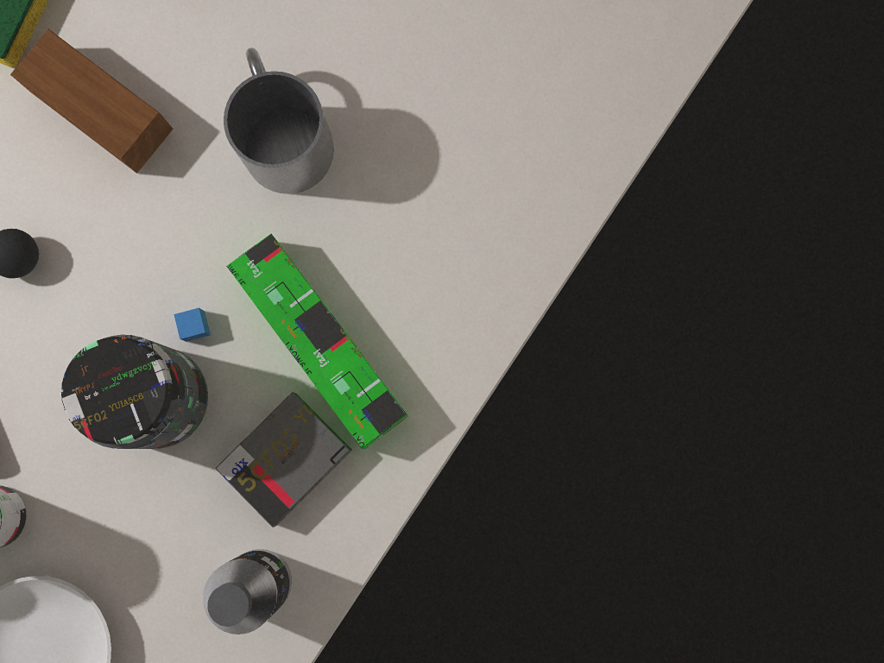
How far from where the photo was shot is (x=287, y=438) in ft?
2.90

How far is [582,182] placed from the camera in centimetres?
93.5

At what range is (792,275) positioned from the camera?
5.892 feet

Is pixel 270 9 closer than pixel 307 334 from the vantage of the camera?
No

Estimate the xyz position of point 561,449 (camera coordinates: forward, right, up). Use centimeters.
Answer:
(176.4, 20.0, -19.7)

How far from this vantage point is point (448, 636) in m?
1.73

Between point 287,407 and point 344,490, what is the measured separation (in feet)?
0.29

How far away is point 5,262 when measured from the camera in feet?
2.91

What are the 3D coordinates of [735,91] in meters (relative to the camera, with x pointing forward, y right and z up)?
(1.831, 0.511, 0.416)

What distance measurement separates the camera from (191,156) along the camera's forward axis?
3.075ft

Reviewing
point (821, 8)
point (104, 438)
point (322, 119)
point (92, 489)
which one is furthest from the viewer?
point (821, 8)

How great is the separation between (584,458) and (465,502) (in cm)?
21.2

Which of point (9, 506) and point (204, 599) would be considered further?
point (9, 506)

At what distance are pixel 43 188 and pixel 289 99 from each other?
234 mm

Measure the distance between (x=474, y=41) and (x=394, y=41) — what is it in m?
0.07

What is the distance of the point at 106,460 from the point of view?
2.979 feet

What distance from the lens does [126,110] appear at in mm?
894
